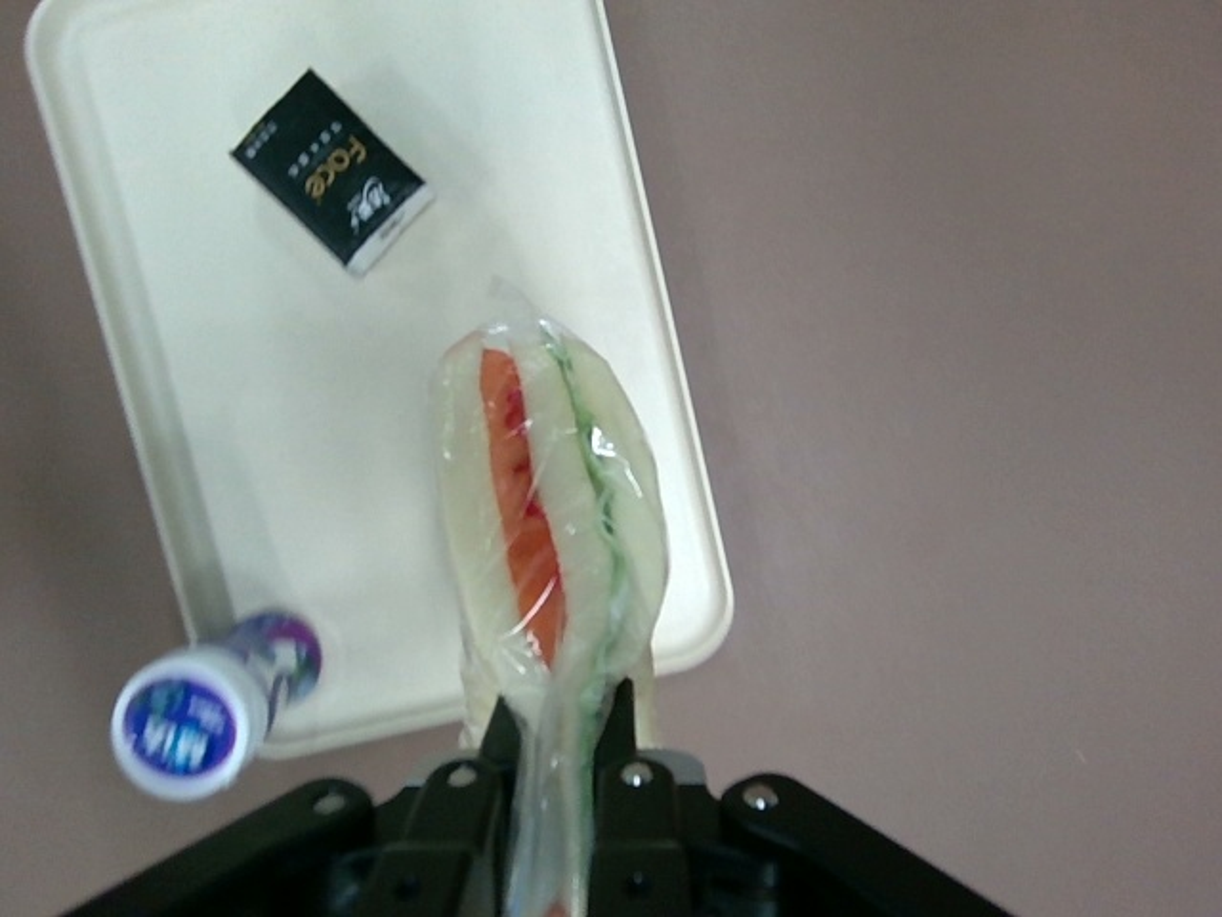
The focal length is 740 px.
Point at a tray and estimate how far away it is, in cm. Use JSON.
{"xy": [273, 373], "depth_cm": 36.1}
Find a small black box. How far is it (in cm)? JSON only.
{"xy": [312, 151], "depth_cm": 32.5}
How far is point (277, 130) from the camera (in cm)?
32.4
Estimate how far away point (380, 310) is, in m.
0.359
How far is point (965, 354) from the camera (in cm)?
36.5
